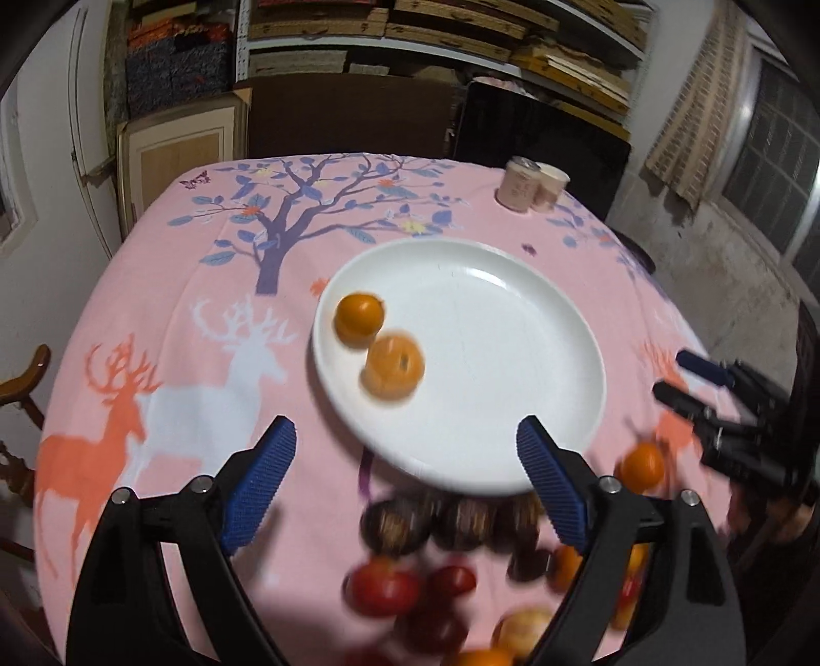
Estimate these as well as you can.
Comparing the real sizes of the tomato @ (x=454, y=581) and the small orange @ (x=360, y=313), the larger is the small orange.
Pushing the tomato @ (x=454, y=581) to the small orange @ (x=360, y=313) moves it, in depth from the camera, farther
With respect to the pink cloth @ (x=240, y=244), the tomato @ (x=454, y=581) is positioned to the right in the frame.
In the photo, the pink cloth @ (x=240, y=244) appears, relative to the white plate @ (x=508, y=348), more to the left.
Since the small orange @ (x=360, y=313) won't move, the white plate @ (x=508, y=348) must go to the left in the image to meet it.
the depth move for the pink cloth @ (x=240, y=244) to reach the tomato @ (x=454, y=581), relative to the camera, is closer
Looking at the image, the pink cloth @ (x=240, y=244) is positioned relative to the tomato @ (x=454, y=581) in this vertical direction: up.
Judged by distance to the camera, the white plate @ (x=508, y=348) versus the tomato @ (x=454, y=581) is farther.
